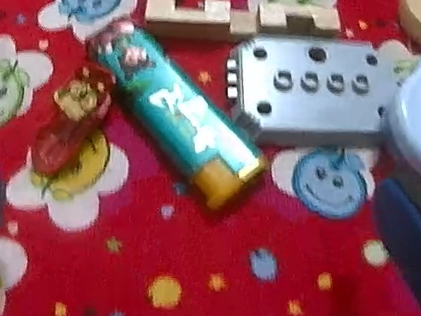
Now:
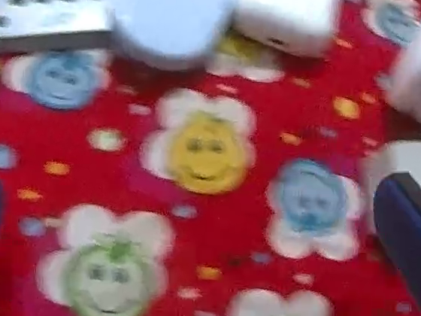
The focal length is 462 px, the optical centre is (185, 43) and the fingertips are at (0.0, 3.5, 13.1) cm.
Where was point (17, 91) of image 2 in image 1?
[286, 192]
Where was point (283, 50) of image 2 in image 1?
out of view
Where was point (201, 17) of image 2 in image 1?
out of view
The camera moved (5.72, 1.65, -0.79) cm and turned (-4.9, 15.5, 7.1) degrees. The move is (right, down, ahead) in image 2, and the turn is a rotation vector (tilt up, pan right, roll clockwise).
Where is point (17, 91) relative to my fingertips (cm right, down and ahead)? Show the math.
Match in image 1: (286, 192)
Lens distortion: too large to triangulate
Depth by eye ≈ 15.5 cm
Right of the camera ≈ -5.9 cm
Down from the camera ≈ 1.7 cm
From the fingertips = (right, down, depth) − fingertips = (-5.9, 1.7, 15.5) − (0.0, 3.5, 13.1) = (-5.9, -1.8, 2.4) cm
Between the fingers? no
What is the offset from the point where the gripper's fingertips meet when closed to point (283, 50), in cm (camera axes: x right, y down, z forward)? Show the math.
Match in image 1: out of view, so can't triangulate
Depth by eye ≈ 18.8 cm
Right of the camera = (x − centre x) × depth / focal length = (283 − 185) × 18.8 / 462 = 4.0 cm
Down from the camera = (y − centre y) × depth / focal length = (50 − 43) × 18.8 / 462 = 0.3 cm
From the fingertips = (right, down, depth) − fingertips = (4.0, 0.3, 18.8) − (0.0, 3.5, 13.1) = (4.0, -3.2, 5.7) cm
Between the fingers? no
